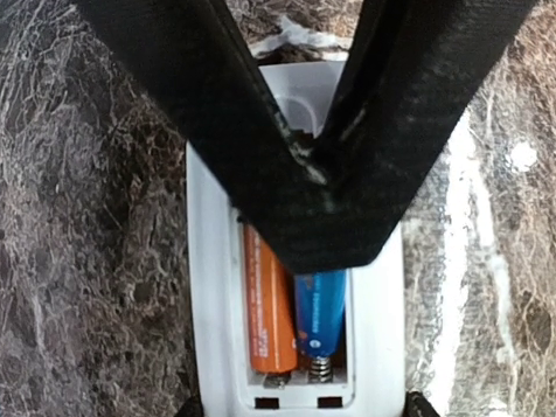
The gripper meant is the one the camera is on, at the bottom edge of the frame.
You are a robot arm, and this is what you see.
(1) Give me the in-plane correction for aiming the gripper at the orange battery at (269,287). Use cm.
Solution: left 0.8 centimetres, up 3.8 centimetres
